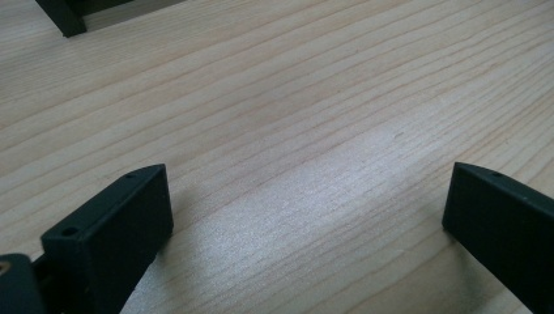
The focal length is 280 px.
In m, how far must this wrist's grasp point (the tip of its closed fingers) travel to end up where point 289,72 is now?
0.044

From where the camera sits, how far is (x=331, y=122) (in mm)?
107

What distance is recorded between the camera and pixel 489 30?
133 mm

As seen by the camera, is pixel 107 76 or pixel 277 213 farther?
pixel 107 76

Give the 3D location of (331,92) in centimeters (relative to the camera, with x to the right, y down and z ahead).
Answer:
(2.2, -2.6, 11.4)

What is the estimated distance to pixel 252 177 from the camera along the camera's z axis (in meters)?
0.097

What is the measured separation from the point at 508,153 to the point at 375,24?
0.262 ft

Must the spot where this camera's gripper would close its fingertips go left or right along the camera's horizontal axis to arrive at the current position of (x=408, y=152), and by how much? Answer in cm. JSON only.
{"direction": "right", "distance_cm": 3.7}

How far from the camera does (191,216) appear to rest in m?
0.090

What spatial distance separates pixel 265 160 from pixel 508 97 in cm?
10.1

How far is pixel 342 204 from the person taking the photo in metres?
0.092

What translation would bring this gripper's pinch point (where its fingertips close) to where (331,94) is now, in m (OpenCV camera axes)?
(0.012, -0.033, 0.000)

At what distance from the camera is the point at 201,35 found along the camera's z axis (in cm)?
13.2

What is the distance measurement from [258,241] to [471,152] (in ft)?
0.267

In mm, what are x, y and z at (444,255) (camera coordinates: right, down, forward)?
(50, 29, 84)

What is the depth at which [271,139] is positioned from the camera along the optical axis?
0.104 metres

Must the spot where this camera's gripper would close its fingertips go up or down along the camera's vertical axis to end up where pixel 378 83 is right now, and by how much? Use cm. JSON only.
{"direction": "up", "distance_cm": 3.8}

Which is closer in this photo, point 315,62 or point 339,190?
point 339,190

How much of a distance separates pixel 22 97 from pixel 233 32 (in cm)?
9.1

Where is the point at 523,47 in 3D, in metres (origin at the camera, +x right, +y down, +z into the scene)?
(0.110, -0.049, 0.126)

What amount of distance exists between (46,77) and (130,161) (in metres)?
0.060

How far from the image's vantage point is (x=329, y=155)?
3.96 inches

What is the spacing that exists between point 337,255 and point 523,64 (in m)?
0.117

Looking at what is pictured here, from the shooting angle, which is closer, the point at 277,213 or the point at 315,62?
the point at 277,213

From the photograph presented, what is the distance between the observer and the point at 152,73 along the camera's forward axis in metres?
0.119
